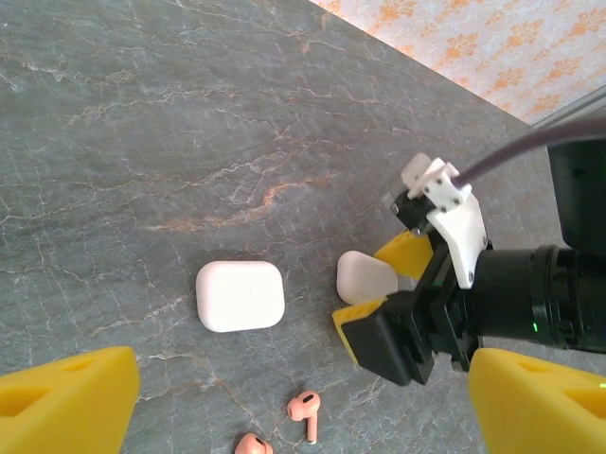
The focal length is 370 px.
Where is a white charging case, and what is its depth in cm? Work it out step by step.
Pixel: (239, 293)
Opposite edges: (197, 298), (283, 292)
Apparent size = √((283 - 197)² + (298 - 292)²) = 86 px
True size ≈ 5.7 cm
Distance = focal length × true size / apparent size = 370 × 5.7 / 86 = 24.5 cm
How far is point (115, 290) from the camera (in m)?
0.213
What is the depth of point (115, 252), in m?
0.220
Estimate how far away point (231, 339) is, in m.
0.241
